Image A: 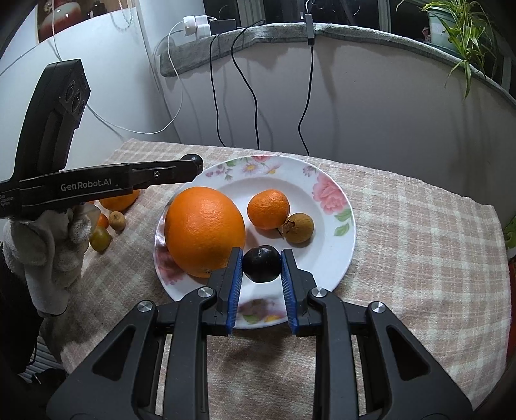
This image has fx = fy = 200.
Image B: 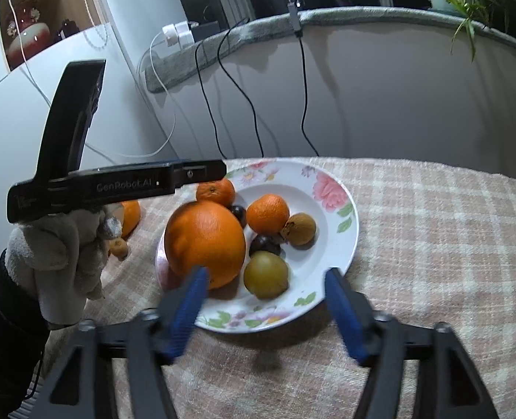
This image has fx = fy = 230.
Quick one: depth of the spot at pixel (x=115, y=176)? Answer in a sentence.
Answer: The z-distance from the camera to the spot at pixel (x=115, y=176) is 11.0 cm.
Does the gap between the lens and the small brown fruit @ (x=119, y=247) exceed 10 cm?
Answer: yes
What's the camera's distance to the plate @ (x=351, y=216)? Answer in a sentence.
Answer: Seen from the camera, the plate @ (x=351, y=216) lies at a depth of 16.4 cm.
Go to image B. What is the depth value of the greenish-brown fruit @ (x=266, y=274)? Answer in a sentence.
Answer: The camera is separated from the greenish-brown fruit @ (x=266, y=274) by 15.2 cm.
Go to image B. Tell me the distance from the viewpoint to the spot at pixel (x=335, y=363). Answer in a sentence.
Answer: The spot at pixel (x=335, y=363) sits 11.9 cm from the camera.
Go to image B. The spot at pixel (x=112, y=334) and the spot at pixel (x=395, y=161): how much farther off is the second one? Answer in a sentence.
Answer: Measured from the camera, the spot at pixel (x=395, y=161) sits behind the spot at pixel (x=112, y=334) by 17.6 cm.
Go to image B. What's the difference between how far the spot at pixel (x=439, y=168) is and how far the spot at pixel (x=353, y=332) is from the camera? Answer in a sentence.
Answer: From the viewpoint, the spot at pixel (x=439, y=168) is farther than the spot at pixel (x=353, y=332) by approximately 13.9 cm.
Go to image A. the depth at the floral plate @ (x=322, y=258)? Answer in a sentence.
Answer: The photo places the floral plate @ (x=322, y=258) at a depth of 14.4 cm.
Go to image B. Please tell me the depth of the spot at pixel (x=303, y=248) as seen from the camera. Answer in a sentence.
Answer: The distance from the camera to the spot at pixel (x=303, y=248) is 18.5 cm.
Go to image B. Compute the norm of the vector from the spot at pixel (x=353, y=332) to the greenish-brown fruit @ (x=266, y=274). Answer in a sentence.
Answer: The distance of the spot at pixel (x=353, y=332) from the greenish-brown fruit @ (x=266, y=274) is about 9.0 cm.
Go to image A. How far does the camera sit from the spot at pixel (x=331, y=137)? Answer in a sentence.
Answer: The spot at pixel (x=331, y=137) sits 41.1 cm from the camera.
